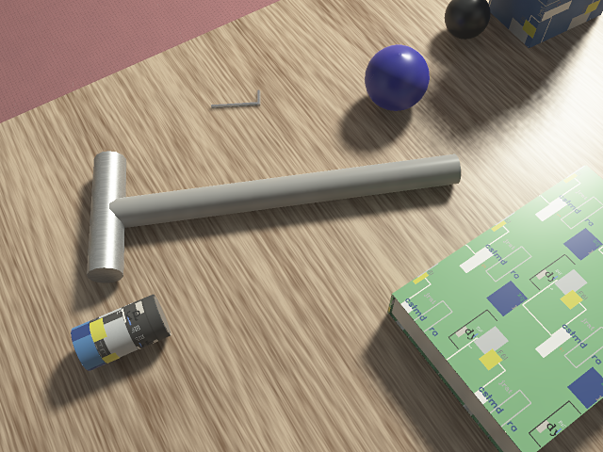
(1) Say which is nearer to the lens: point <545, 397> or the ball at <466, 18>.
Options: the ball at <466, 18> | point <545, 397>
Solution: point <545, 397>
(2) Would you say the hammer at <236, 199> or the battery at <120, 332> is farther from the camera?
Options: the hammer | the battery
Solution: the hammer
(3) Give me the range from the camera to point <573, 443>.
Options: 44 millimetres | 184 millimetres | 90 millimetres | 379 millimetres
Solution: 379 millimetres
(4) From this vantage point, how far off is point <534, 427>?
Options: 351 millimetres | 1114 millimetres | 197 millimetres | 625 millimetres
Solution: 351 millimetres
